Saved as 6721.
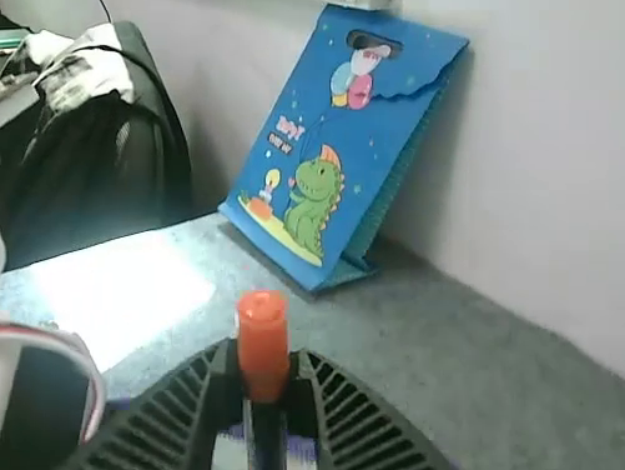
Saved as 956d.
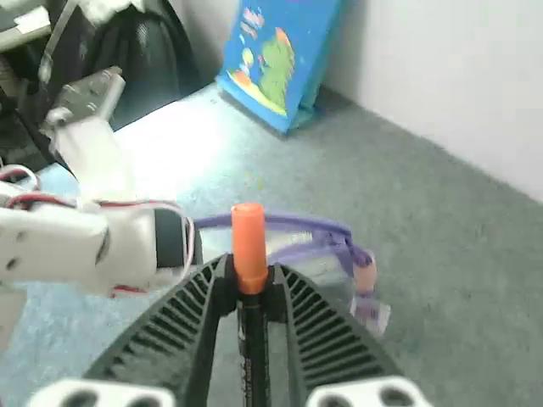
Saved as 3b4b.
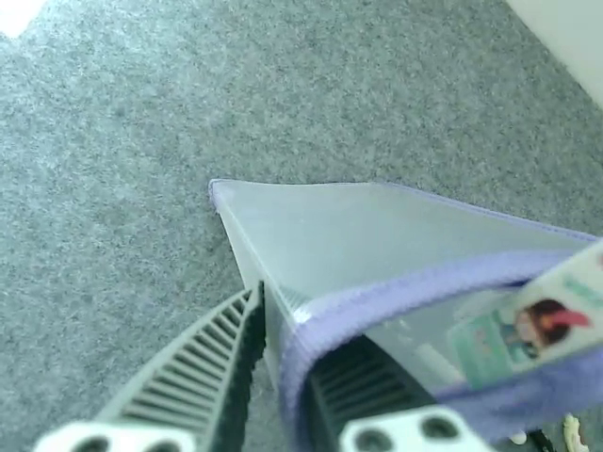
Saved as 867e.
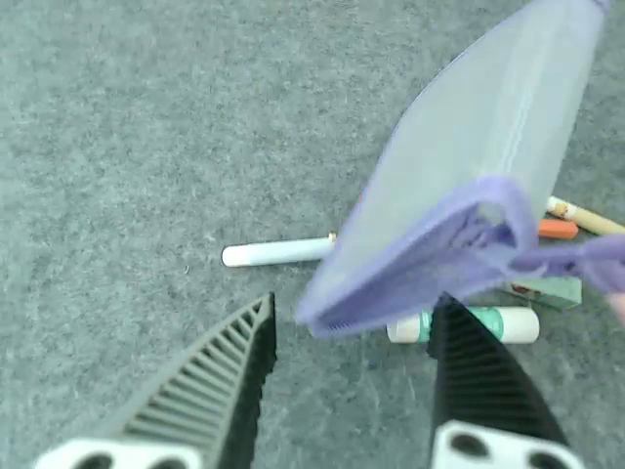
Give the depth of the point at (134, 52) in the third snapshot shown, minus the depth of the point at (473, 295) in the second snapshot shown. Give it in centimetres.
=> -11.8cm.
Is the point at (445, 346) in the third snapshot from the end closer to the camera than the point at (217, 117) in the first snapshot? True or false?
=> True.
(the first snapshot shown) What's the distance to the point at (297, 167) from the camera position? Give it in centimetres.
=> 59.0cm.
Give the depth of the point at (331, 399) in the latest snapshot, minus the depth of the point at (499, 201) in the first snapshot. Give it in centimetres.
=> -28.0cm.
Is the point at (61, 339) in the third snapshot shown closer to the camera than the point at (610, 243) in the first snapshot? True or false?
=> True.
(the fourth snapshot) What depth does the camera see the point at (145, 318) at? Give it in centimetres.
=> 23.6cm.
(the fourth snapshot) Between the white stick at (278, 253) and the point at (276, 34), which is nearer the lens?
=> The white stick at (278, 253).
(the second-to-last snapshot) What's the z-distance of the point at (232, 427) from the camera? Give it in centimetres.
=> 8.7cm.
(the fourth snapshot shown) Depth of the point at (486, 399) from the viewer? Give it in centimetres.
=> 8.2cm.
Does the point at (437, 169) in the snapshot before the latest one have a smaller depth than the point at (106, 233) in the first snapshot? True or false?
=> True.
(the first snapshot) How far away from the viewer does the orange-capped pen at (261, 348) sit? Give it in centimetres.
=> 11.8cm.
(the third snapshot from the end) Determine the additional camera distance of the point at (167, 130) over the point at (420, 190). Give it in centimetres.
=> 14.1cm.
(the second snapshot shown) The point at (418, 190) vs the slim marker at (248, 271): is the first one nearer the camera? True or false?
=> False.
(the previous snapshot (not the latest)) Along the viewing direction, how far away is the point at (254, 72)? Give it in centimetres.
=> 30.6cm.
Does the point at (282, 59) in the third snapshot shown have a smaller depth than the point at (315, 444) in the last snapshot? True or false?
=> False.
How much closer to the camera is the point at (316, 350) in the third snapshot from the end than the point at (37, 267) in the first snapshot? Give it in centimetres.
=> 47.3cm.
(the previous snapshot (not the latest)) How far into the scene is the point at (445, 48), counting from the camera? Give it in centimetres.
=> 36.2cm.
